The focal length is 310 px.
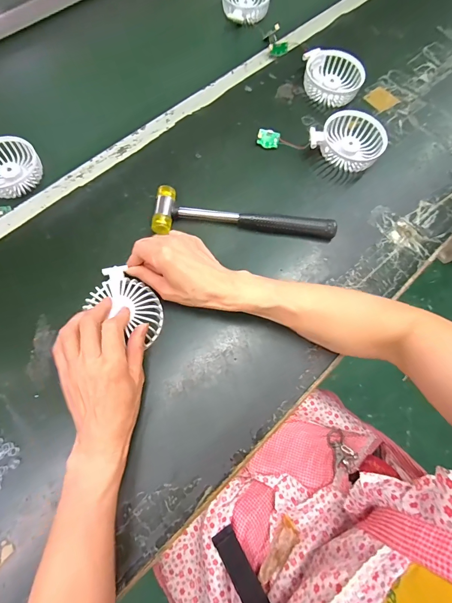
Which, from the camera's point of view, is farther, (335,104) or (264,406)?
(335,104)

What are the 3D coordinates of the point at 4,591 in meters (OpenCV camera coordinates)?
(-0.204, 0.266, 0.287)

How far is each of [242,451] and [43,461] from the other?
20.7 centimetres

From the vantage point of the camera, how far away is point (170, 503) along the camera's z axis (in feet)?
1.04

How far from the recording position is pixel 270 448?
0.42 meters

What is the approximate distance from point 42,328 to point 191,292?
0.18 m

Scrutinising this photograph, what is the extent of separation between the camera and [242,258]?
1.356 ft

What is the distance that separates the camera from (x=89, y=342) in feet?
0.96

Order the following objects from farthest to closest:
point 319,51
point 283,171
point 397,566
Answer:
point 319,51, point 283,171, point 397,566

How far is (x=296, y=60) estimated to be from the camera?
51.8 cm

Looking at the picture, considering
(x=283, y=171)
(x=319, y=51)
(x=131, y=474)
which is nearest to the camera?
(x=131, y=474)

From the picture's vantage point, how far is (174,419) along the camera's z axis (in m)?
0.34

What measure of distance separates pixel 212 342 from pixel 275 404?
0.10 m

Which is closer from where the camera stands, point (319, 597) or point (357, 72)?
point (319, 597)

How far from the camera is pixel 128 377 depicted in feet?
1.00

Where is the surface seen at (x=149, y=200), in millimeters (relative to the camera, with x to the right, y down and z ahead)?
(-106, -138, 429)

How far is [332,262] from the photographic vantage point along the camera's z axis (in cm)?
41.7

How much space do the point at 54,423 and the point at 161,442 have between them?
0.384ft

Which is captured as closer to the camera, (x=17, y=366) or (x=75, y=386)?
(x=75, y=386)

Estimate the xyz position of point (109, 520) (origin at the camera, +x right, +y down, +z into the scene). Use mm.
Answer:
(-105, 197, 281)

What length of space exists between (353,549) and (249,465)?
169mm

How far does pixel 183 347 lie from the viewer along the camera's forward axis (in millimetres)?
374

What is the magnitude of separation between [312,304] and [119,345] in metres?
0.20
